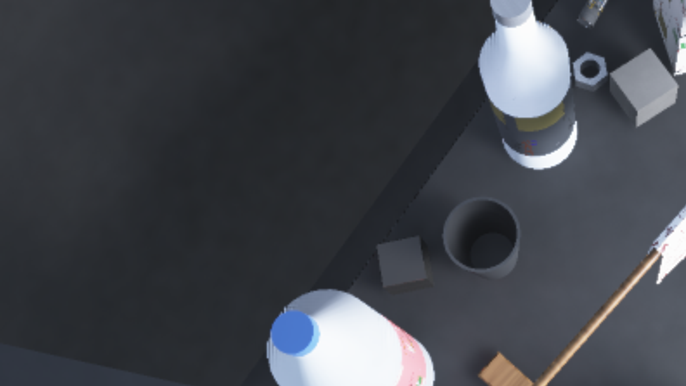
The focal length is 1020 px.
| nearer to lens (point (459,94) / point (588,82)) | point (588,82) |
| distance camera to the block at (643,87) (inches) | 37.7 |
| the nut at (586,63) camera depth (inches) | 40.1 |
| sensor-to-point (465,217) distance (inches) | 37.4 |
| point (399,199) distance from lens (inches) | 78.1 |
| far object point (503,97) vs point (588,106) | point (588,106) |
